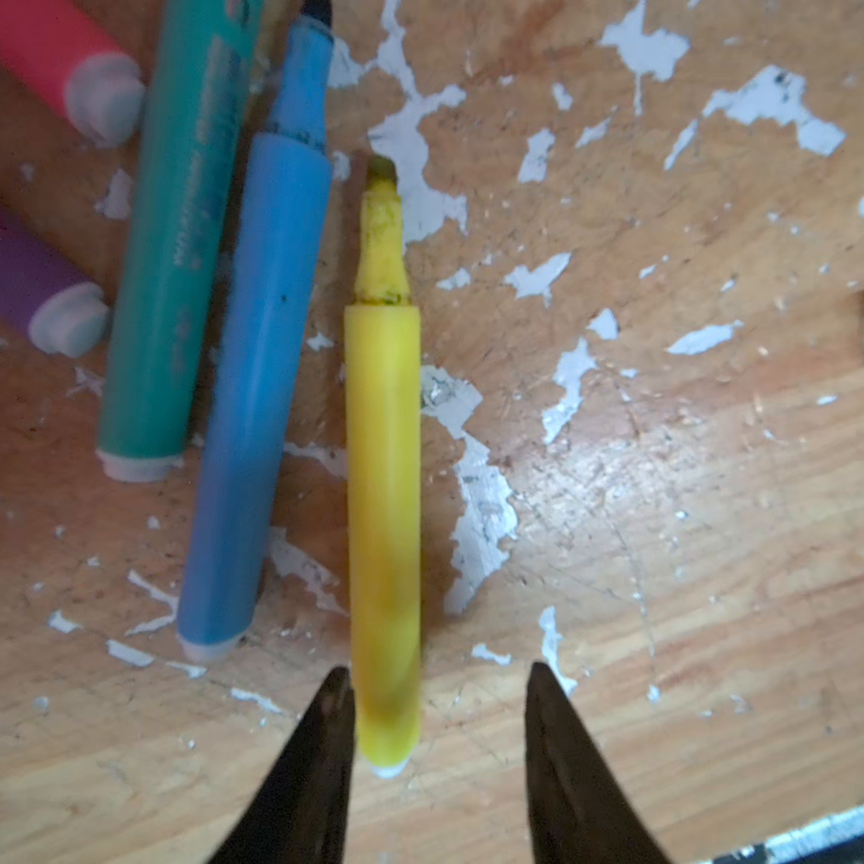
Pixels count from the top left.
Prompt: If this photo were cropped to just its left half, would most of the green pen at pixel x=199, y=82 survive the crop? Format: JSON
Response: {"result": "yes"}

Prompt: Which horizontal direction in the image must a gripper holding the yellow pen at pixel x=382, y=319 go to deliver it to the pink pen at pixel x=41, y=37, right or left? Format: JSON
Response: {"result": "left"}

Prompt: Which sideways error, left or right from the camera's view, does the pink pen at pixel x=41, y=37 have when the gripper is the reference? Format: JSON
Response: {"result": "left"}

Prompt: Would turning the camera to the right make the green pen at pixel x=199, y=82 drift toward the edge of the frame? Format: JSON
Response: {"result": "yes"}

